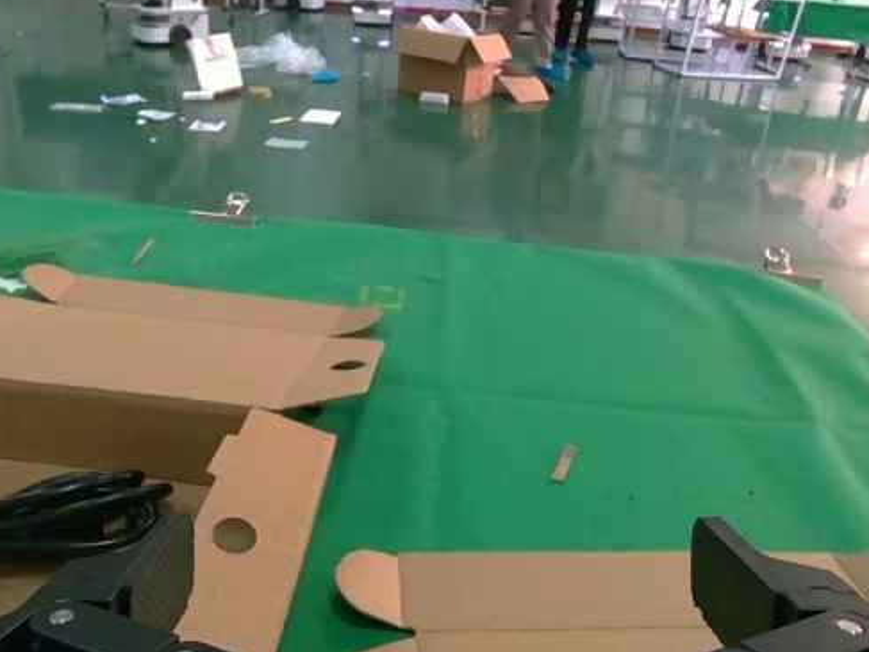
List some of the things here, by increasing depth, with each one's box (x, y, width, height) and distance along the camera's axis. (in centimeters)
- small cardboard piece: [23, 264, 359, 72], 59.8 cm
- white paper sheet: [300, 109, 41, 18], 388.8 cm
- small cardboard piece: [186, 34, 57, 66], 403.1 cm
- small cardboard piece: [394, 27, 118, 77], 420.1 cm
- small cardboard piece: [498, 73, 52, 31], 443.5 cm
- clear plastic bag: [237, 32, 90, 43], 484.5 cm

